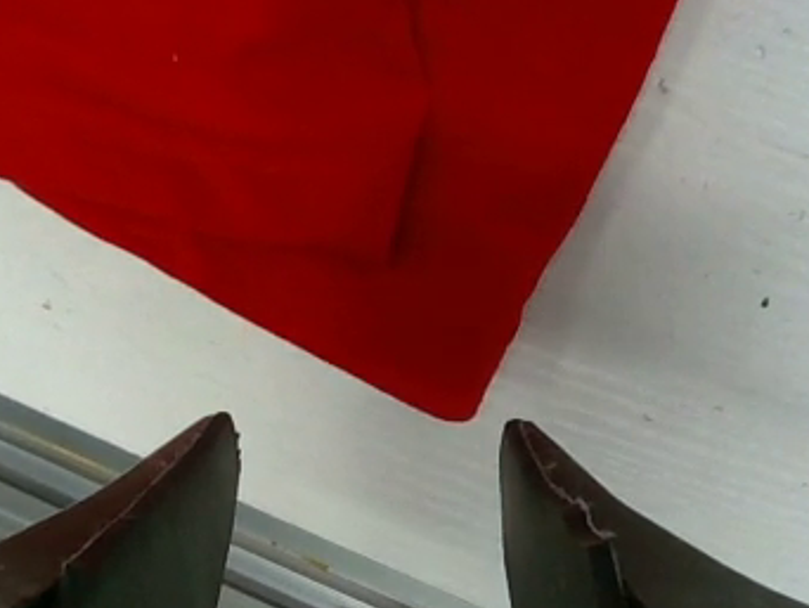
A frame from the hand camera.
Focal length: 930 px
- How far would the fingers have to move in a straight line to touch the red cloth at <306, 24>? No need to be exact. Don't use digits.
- Three inches.
